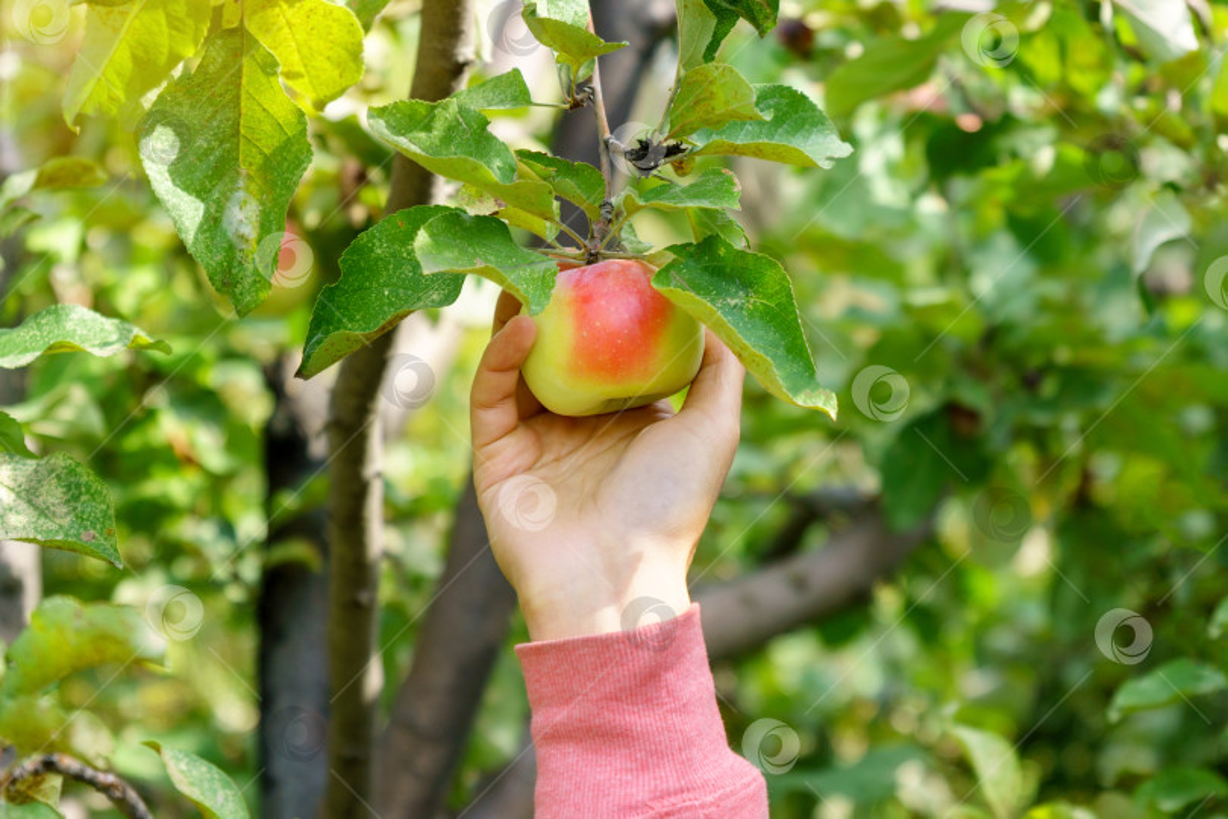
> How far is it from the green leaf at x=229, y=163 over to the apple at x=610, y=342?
14.8cm
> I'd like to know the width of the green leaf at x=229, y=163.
It measures about 5.7cm.
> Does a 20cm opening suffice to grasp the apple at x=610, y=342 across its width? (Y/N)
Y
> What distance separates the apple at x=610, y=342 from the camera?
Maybe 62.4cm.
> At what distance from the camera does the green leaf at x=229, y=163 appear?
Roughly 59.3cm.
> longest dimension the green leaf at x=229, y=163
Roughly 9.8cm.
